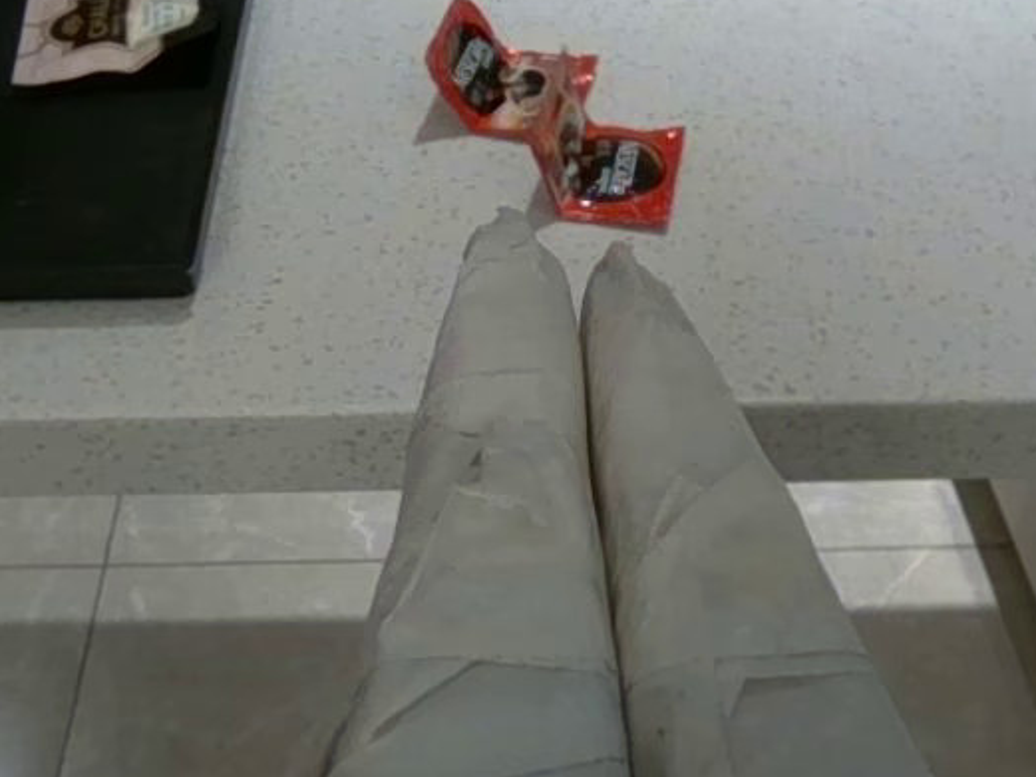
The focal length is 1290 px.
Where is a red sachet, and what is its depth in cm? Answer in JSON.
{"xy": [605, 161], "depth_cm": 49.1}
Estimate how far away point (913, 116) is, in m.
0.514
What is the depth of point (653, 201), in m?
0.473
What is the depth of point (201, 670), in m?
1.403
